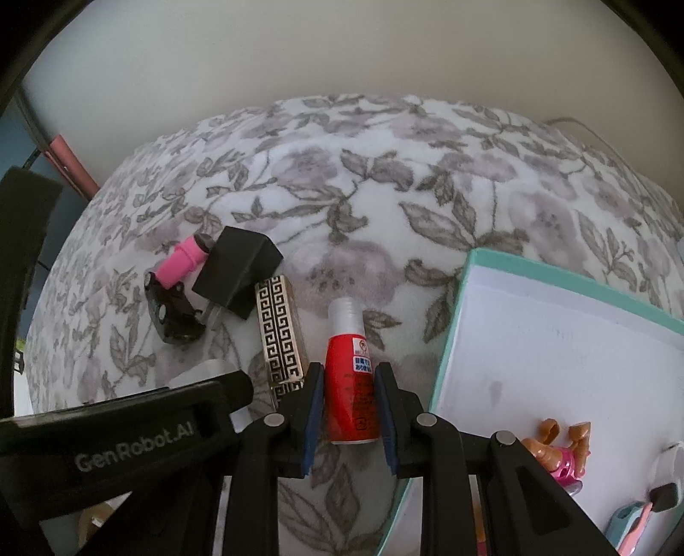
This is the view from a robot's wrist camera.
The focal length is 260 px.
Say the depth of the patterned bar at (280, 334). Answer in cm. about 13.8 cm
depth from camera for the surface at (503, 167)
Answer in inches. about 7.1 in
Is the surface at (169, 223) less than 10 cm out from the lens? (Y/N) N
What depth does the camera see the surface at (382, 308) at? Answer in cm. about 14.9 cm
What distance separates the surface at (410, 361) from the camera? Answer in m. about 0.134 m
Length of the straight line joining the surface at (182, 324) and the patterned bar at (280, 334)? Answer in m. about 0.071 m
